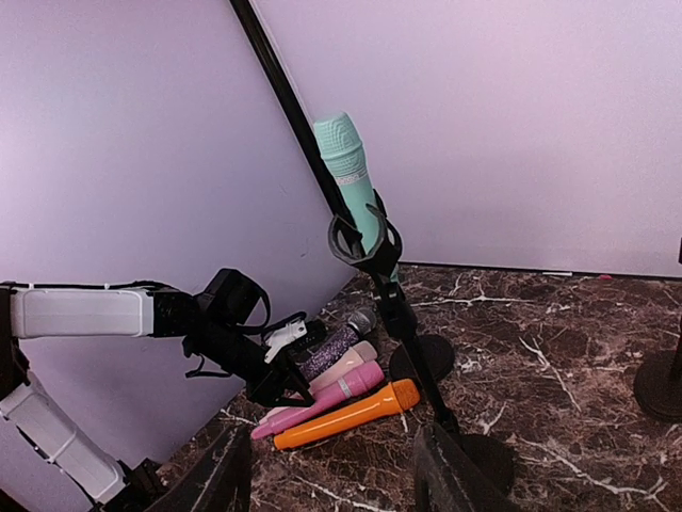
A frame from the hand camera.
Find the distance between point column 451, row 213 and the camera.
Around 72.0 centimeters.

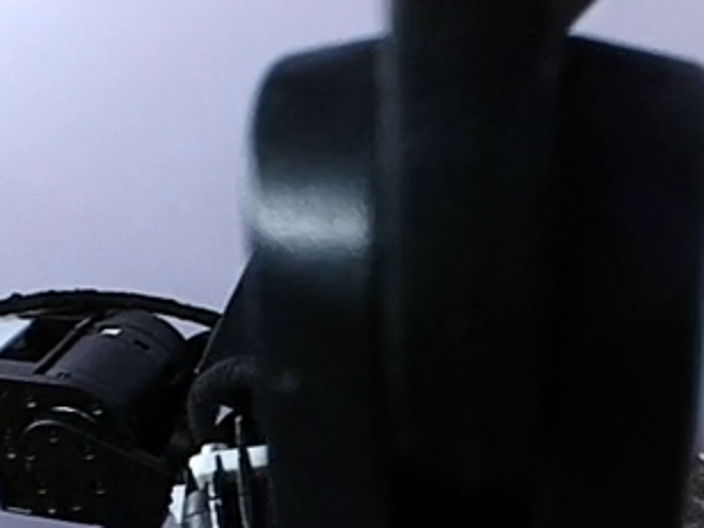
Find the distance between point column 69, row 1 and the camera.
Around 50.5 centimeters.

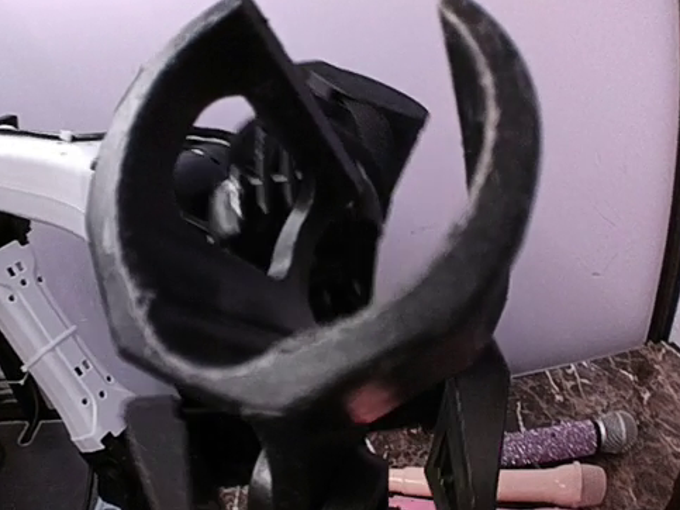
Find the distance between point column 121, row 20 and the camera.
Around 45.1 centimeters.

